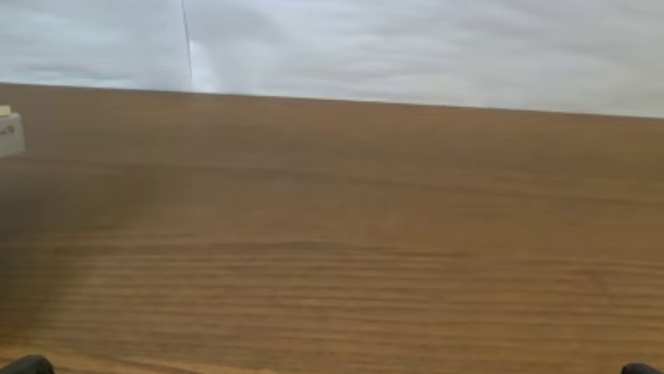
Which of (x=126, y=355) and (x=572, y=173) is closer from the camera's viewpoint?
(x=126, y=355)

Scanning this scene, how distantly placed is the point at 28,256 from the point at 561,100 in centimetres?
53.1

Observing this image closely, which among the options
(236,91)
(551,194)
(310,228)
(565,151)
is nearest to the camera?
(310,228)

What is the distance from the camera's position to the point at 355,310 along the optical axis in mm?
362

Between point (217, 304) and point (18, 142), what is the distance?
156mm

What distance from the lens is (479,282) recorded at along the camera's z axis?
15.22 inches

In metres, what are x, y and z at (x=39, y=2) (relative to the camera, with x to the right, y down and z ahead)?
(-0.318, -0.200, 0.629)

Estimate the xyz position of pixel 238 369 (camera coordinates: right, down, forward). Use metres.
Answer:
(-0.053, 0.103, 0.318)

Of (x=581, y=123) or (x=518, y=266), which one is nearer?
(x=518, y=266)

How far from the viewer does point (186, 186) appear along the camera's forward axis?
0.49m

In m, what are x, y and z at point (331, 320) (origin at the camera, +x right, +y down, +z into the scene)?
(0.000, 0.084, 0.353)

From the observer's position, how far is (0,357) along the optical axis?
12.70 inches

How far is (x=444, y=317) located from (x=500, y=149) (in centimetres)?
24.5

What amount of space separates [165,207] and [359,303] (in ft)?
0.62

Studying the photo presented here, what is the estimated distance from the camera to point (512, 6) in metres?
0.57

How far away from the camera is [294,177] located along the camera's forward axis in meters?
0.50

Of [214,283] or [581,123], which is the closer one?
[214,283]

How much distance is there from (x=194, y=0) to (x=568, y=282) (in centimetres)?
45.7

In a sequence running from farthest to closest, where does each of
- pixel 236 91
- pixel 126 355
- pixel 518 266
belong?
pixel 236 91
pixel 518 266
pixel 126 355

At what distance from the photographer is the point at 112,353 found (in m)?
0.33

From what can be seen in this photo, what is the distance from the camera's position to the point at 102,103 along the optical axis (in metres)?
0.63

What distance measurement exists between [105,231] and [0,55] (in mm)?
368

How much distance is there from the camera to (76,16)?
2.074 ft
